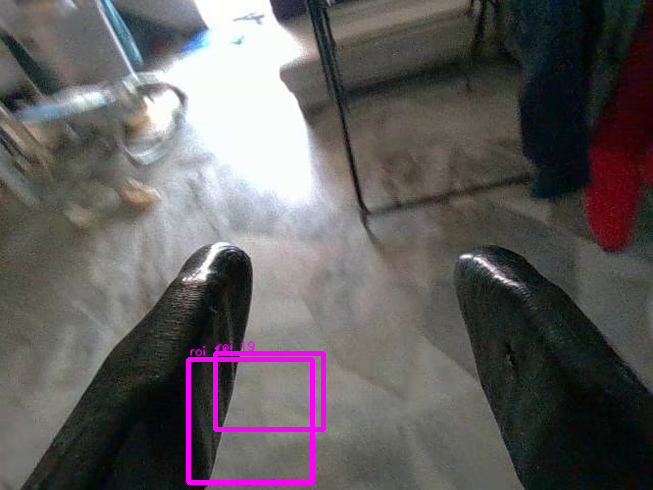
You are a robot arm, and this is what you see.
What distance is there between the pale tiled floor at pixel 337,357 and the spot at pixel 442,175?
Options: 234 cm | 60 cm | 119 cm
60 cm
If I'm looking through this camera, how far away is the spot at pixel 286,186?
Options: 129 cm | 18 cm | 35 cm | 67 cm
129 cm
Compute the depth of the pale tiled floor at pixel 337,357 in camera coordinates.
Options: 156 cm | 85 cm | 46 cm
85 cm
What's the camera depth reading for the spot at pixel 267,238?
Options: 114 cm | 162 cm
114 cm
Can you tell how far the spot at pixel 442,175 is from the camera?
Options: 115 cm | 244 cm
115 cm
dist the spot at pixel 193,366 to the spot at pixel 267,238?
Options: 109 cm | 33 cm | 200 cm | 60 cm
109 cm
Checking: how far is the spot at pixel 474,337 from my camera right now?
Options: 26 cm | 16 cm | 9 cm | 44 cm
9 cm
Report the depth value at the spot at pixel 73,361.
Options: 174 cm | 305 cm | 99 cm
99 cm
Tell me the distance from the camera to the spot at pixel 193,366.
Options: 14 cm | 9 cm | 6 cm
6 cm
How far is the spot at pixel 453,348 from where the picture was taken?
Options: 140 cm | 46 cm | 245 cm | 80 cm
80 cm
